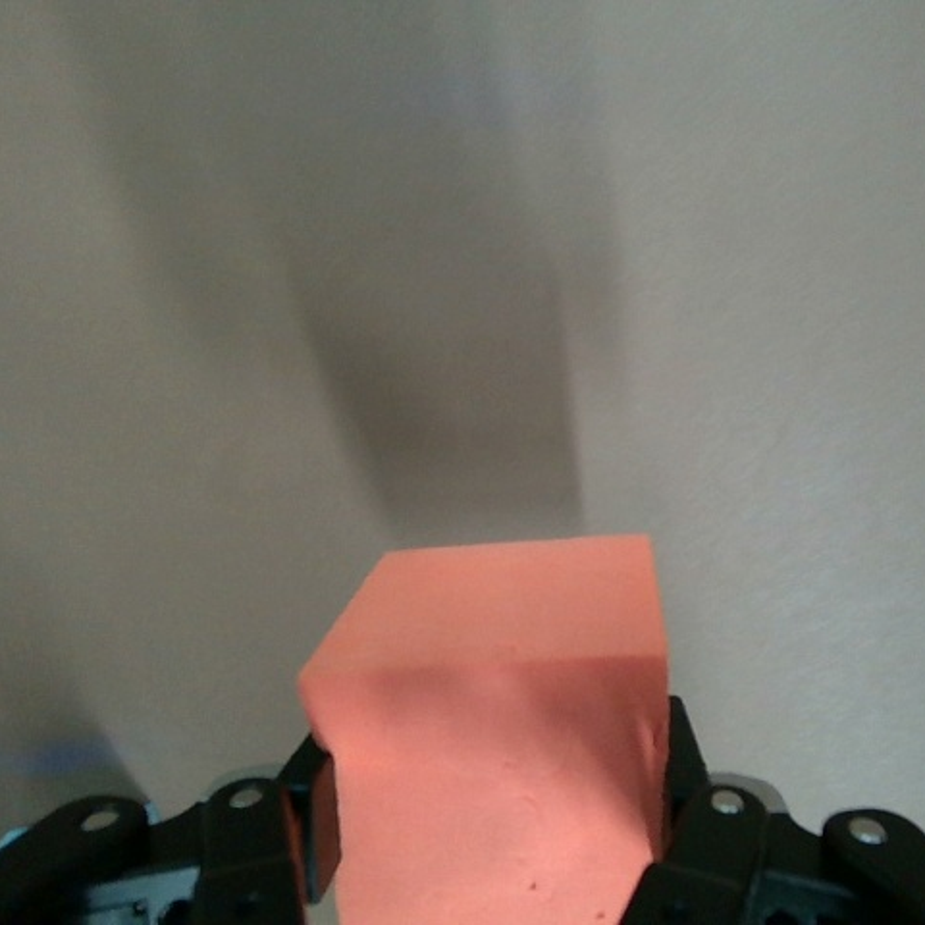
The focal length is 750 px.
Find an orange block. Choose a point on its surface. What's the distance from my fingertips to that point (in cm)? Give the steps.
Where the fingertips would meet: pixel (510, 753), depth ~ 16.4 cm
Orange block: pixel (484, 688), depth ~ 12.1 cm
Ahead = object depth - fingertip depth = 12.1 - 16.4 = -4.3 cm
Right of the fingertips ~ -0.1 cm
Down from the fingertips ~ -2.7 cm
Distance = sqrt(ahead**2 + right**2 + down**2) = sqrt((-4.3)**2 + (-0.1)**2 + (-2.7)**2) = 5.1 cm
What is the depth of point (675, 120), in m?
0.21
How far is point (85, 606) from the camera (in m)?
0.27
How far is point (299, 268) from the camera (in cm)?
23.0
